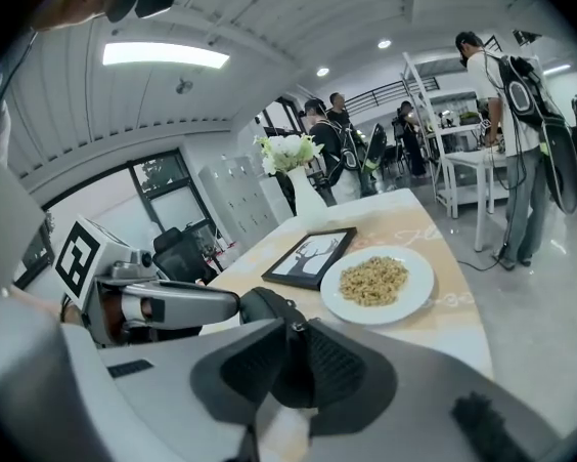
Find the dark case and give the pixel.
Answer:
[264,306]

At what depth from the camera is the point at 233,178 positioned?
255.7 centimetres

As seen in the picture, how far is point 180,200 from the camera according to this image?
2475 mm

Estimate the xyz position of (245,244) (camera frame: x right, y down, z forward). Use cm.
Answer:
(-75.0, 22.3, 261.3)

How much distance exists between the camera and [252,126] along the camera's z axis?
356.7cm

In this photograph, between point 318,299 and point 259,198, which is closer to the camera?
point 318,299

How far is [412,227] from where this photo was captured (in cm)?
25.9

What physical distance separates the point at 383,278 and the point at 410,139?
10.785ft

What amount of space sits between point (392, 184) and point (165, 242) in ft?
11.91

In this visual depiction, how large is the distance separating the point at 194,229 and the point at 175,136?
1.69 m

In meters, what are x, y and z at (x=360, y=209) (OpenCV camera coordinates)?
(0.244, -0.076, 0.493)

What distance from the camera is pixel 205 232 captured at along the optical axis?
272.9cm

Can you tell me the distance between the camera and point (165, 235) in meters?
1.44

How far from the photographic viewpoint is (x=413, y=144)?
6.933ft

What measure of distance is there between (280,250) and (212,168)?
7.950ft

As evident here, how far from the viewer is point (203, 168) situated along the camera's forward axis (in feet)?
7.63

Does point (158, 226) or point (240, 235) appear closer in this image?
point (158, 226)

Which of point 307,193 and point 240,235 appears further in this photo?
point 240,235
